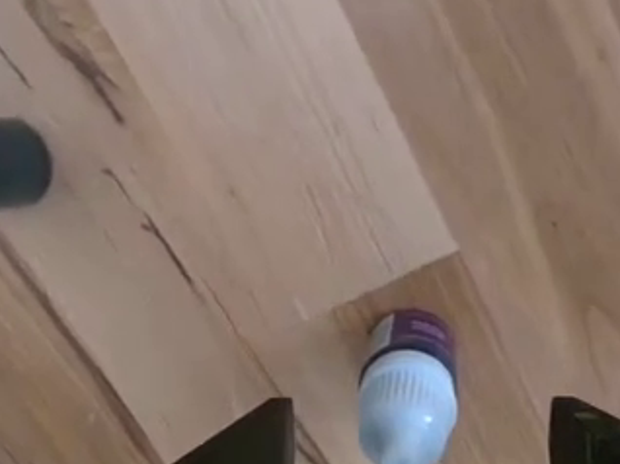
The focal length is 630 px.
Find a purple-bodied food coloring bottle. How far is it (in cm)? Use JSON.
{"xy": [402, 390], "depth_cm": 10.6}
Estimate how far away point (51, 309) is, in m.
0.15
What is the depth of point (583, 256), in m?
0.13
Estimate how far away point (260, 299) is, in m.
0.14
